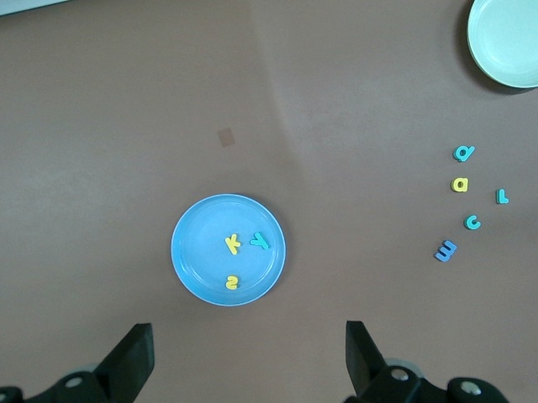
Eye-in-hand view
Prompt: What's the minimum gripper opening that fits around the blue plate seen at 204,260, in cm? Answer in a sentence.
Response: That'd be about 19.7 cm.

